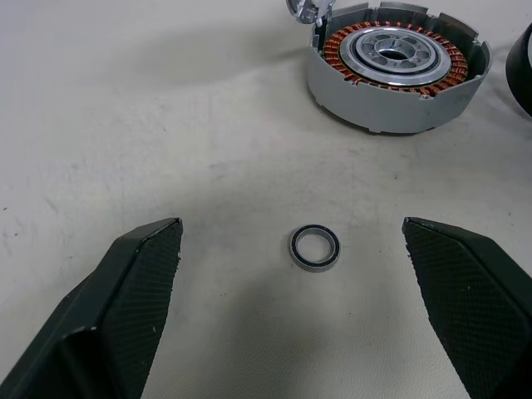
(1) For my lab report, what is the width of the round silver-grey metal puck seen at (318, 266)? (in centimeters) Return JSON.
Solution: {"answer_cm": 1.9}
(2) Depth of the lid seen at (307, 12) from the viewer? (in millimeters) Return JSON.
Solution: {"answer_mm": 166}
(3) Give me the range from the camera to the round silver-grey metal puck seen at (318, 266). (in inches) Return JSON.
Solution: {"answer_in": 4.7}
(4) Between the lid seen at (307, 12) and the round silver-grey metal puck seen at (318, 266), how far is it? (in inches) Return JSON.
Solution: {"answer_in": 5.1}
